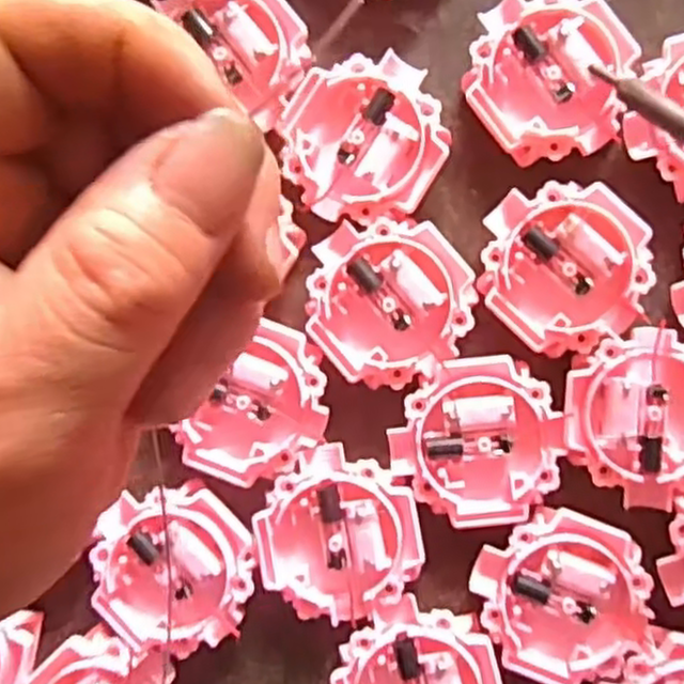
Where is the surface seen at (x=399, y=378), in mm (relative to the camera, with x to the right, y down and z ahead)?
(19, 12, 254)

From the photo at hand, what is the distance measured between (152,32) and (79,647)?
21.3 centimetres

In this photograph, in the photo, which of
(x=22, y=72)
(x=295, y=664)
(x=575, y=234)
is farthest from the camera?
(x=295, y=664)

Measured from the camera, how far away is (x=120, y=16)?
120 millimetres

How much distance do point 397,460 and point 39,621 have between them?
0.136 m

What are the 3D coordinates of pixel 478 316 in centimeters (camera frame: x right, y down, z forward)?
(4.4, -0.8, 25.2)

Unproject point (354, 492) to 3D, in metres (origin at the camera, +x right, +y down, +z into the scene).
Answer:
(0.005, 0.048, 0.255)

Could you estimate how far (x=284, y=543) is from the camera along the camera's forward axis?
260 mm

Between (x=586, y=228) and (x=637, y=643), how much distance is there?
13.2 cm

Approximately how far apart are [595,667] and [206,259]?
19.2cm

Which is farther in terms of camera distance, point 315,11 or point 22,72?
point 315,11

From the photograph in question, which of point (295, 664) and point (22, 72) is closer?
point (22, 72)

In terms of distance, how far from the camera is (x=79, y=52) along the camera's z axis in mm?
120

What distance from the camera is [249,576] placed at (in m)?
0.261

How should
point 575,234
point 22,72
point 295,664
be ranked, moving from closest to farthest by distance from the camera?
point 22,72
point 575,234
point 295,664

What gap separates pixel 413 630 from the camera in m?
0.252

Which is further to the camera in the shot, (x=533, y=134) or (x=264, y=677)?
(x=264, y=677)

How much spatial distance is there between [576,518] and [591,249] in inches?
3.35

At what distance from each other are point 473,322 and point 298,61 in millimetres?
103

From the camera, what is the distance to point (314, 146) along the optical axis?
0.854 ft

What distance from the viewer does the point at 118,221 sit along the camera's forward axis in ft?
0.385

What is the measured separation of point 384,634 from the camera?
25.4 centimetres

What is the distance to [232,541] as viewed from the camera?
0.855 ft
